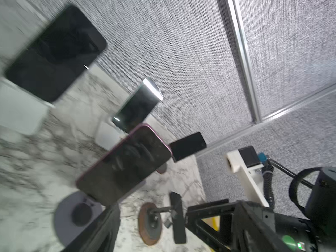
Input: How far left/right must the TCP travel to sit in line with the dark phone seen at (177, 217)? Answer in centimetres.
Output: right by 1.0 centimetres
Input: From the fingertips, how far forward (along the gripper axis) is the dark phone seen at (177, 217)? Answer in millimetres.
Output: 224 millimetres
